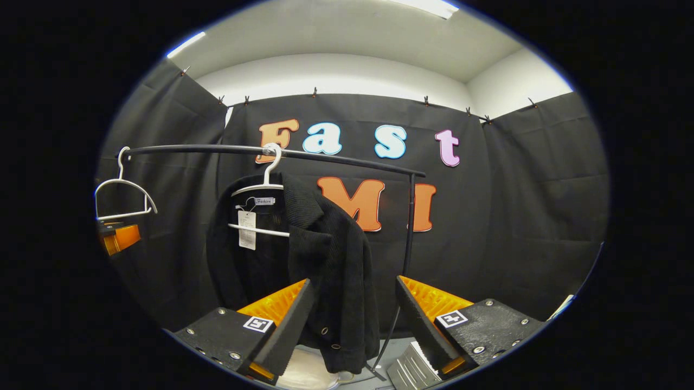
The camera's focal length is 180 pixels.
Q: Say which is nearer to the lens: pixel (336, 74) or pixel (338, 161).
a: pixel (336, 74)
b: pixel (338, 161)
A: b
Q: Between pixel (340, 290) and pixel (399, 140), which is at greater depth?
a: pixel (340, 290)
b: pixel (399, 140)
A: b
Q: I want to know how far pixel (303, 161) is from the camera.
a: 2.070 metres
b: 8.502 metres
c: 1.022 metres
d: 4.196 metres
A: c
Q: Length of the straight line joining pixel (472, 101) and pixel (340, 290)?
a: 0.702 metres
b: 1.979 metres
c: 0.418 metres
d: 1.179 metres
A: b
Q: I'd like to know the distance between pixel (336, 74) and pixel (338, 161).
a: 1.311 metres
b: 0.804 metres
A: a
Q: How far does the camera sit from pixel (222, 163)?
a: 1.006 metres
b: 0.644 metres
A: a
Q: Looking at this photo, what's the depth of pixel (472, 101)?
a: 1.088 metres
b: 0.326 metres
c: 1.987 metres
d: 0.596 metres
A: a
